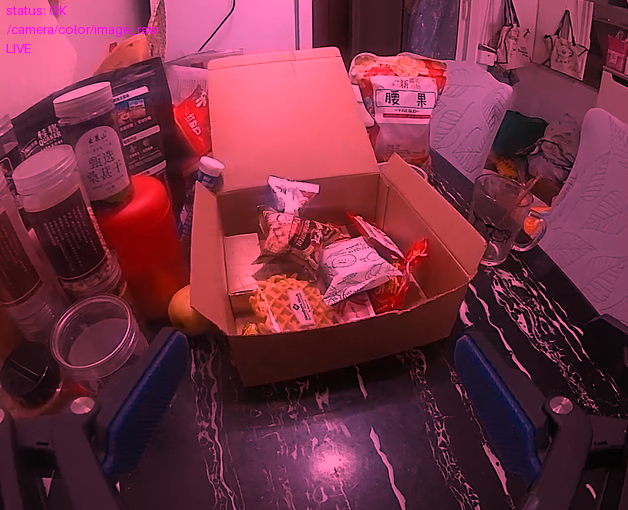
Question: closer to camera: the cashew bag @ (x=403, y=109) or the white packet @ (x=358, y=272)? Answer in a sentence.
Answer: Checking the cashew bag @ (x=403, y=109) against the white packet @ (x=358, y=272), the one with less depth is the white packet.

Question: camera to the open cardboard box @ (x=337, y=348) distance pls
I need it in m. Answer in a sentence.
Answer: Looking through the camera, the open cardboard box @ (x=337, y=348) is about 0.31 m away.

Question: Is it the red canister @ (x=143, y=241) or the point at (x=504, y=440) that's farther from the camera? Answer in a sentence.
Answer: Between the red canister @ (x=143, y=241) and the point at (x=504, y=440), the greater distance from the camera belongs to the red canister @ (x=143, y=241).

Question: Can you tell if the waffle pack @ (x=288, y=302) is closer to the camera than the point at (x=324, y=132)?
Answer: yep

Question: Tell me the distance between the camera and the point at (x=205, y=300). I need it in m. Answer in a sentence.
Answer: From where the picture was taken, the point at (x=205, y=300) is about 0.28 m away.

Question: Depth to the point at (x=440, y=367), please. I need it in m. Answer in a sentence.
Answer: The distance between the lens and the point at (x=440, y=367) is 0.34 m.

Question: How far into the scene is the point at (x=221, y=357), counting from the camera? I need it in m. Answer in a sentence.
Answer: The range from the camera to the point at (x=221, y=357) is 0.36 m.

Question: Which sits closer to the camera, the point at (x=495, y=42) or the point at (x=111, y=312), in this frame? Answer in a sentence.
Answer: Comparing how far the point at (x=495, y=42) and the point at (x=111, y=312) are from the camera, the nearer is the point at (x=111, y=312).

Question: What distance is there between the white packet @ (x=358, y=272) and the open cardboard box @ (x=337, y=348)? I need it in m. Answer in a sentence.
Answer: A string stretched from the white packet @ (x=358, y=272) to the open cardboard box @ (x=337, y=348) would measure 0.09 m.

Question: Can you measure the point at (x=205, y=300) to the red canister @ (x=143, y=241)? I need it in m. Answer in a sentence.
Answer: The distance separating the point at (x=205, y=300) and the red canister @ (x=143, y=241) is roughly 0.11 m.

